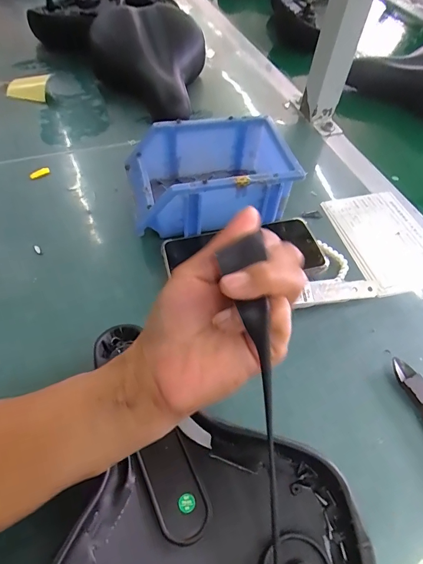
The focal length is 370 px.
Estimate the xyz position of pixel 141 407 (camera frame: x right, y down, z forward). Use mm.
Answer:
(-39, 69, 201)

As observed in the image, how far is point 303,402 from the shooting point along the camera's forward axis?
310 millimetres

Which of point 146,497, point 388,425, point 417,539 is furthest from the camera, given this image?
point 388,425

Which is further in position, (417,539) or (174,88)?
(174,88)

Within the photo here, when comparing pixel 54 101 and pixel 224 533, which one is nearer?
pixel 224 533

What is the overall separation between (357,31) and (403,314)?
0.39 m

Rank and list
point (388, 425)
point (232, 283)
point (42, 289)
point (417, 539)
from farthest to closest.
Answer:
point (42, 289)
point (388, 425)
point (417, 539)
point (232, 283)

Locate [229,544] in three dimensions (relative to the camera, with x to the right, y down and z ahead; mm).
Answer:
(11, 157, 218)

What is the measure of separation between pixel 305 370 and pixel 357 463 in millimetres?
82

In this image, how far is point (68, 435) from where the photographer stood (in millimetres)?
207

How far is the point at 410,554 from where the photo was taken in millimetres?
257

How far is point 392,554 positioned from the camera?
0.841 ft

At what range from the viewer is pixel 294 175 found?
38.2 centimetres

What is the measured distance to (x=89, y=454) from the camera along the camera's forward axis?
0.21 metres

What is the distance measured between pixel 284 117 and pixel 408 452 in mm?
531

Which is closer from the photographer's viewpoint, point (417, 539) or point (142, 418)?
point (142, 418)

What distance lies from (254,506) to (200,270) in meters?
0.15

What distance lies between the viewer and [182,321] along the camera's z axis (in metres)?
0.20

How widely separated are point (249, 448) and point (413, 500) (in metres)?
0.14

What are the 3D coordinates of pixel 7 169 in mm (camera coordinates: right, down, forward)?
(-266, -147, 477)

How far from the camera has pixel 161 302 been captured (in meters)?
0.21

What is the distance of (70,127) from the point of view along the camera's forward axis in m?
0.54
